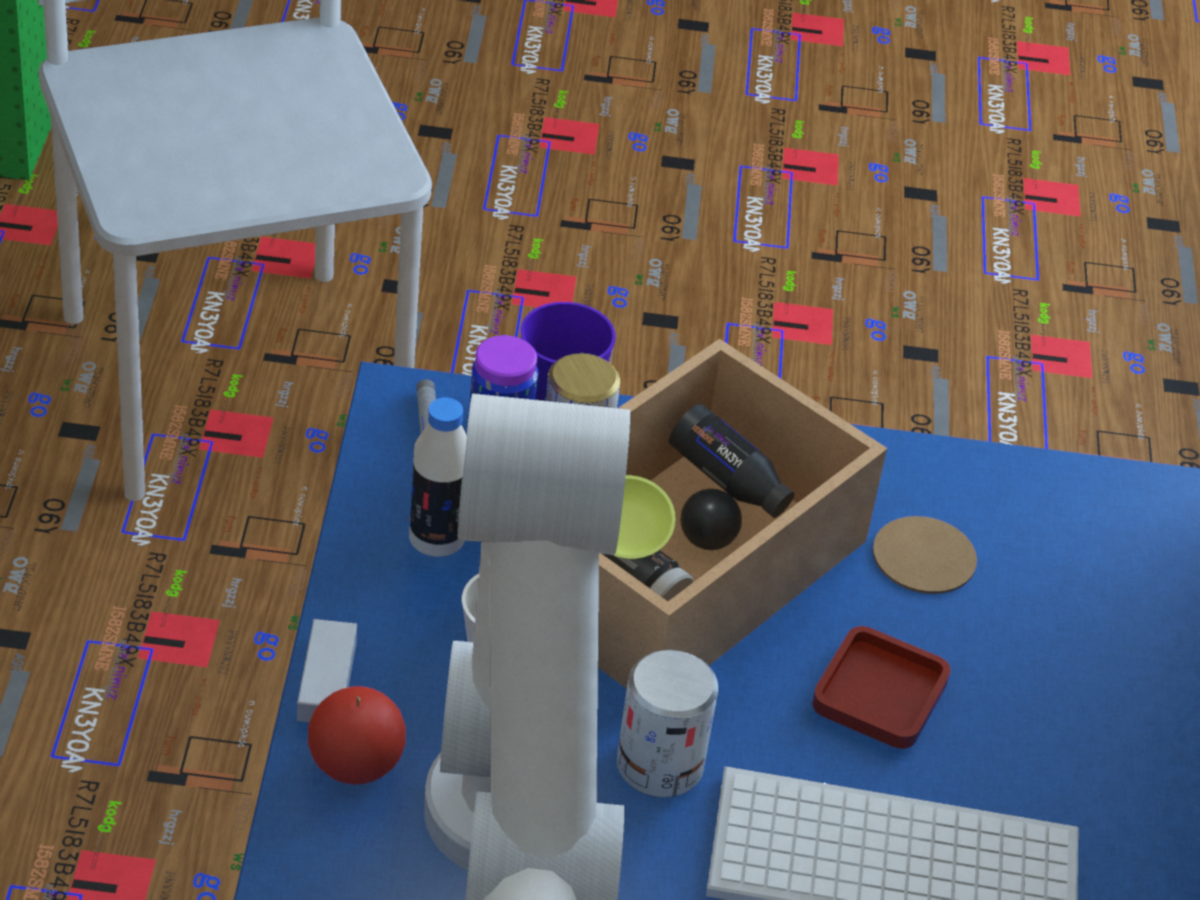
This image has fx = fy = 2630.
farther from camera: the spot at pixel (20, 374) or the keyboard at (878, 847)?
the spot at pixel (20, 374)
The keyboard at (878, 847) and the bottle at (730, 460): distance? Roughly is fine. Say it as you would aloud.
forty centimetres
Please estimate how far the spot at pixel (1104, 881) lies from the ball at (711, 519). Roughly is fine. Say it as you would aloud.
forty-eight centimetres
